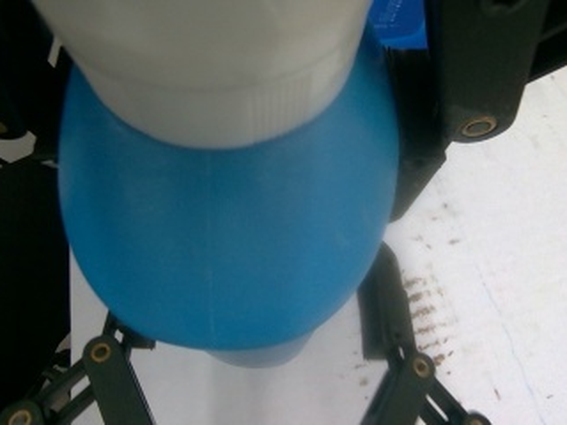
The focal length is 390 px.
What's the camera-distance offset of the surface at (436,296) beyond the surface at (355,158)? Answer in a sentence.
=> The surface at (436,296) sits deeper in the scene than the surface at (355,158), by 0.213m.
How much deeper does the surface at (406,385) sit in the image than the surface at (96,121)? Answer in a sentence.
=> From the viewpoint, the surface at (406,385) is farther than the surface at (96,121) by approximately 0.046m.
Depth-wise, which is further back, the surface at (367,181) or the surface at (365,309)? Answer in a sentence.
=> Looking at the surface at (367,181) and the surface at (365,309), the one further back is the surface at (365,309).
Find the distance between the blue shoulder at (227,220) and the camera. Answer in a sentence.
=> In camera coordinates, the blue shoulder at (227,220) has a depth of 0.069m.
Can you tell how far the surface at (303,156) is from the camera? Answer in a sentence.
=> The estimated depth of the surface at (303,156) from the camera is 0.069m.
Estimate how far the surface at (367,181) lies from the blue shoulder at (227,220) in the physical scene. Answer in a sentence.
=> In the real scene, the blue shoulder at (227,220) and the surface at (367,181) are separated by 0.028m, point to point.
